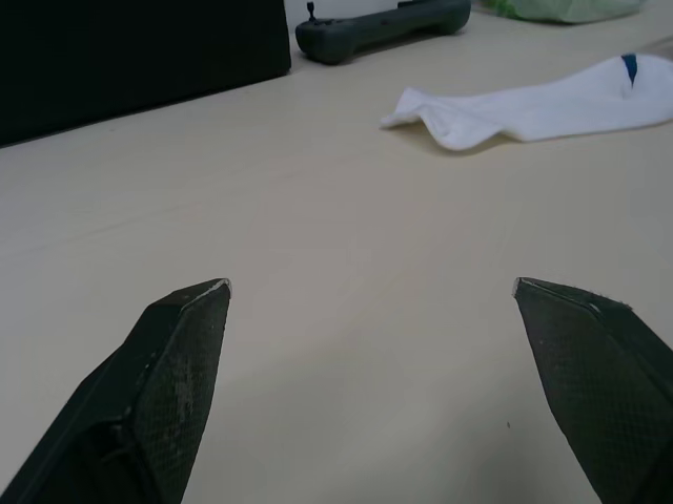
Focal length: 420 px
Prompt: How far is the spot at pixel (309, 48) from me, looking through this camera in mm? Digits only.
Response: 499

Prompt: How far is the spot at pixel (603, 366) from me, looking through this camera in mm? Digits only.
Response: 68

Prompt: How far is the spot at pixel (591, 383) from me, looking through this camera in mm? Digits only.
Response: 71

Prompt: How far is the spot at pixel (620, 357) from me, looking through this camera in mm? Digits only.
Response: 64

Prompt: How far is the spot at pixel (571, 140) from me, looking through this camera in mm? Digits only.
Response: 298

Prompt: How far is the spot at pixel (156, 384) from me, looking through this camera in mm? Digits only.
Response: 61

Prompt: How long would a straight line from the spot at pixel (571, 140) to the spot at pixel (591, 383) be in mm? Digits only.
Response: 278

